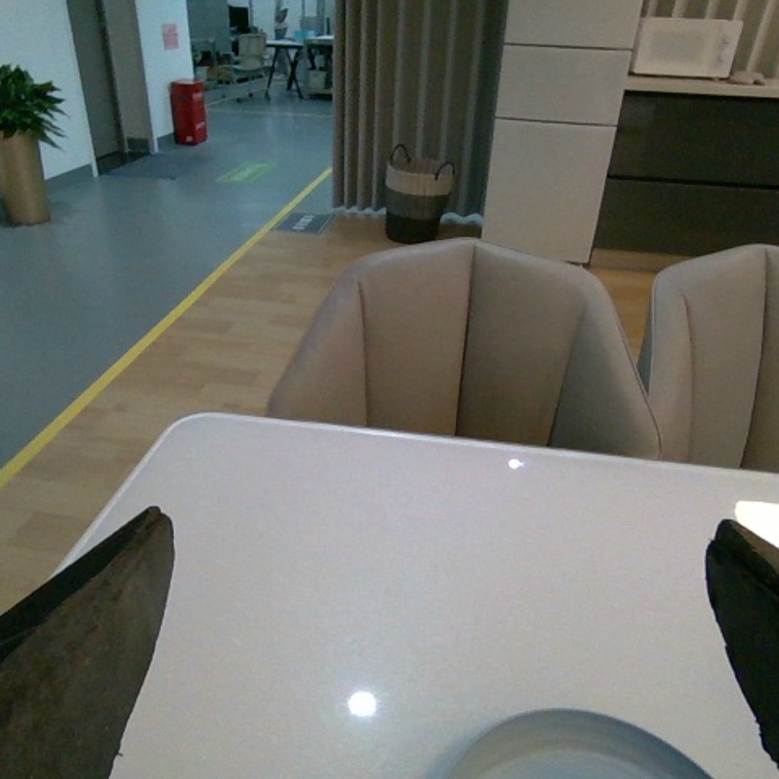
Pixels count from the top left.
Measured at the fingertips, my distance to the plate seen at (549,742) is 16.0 inches.
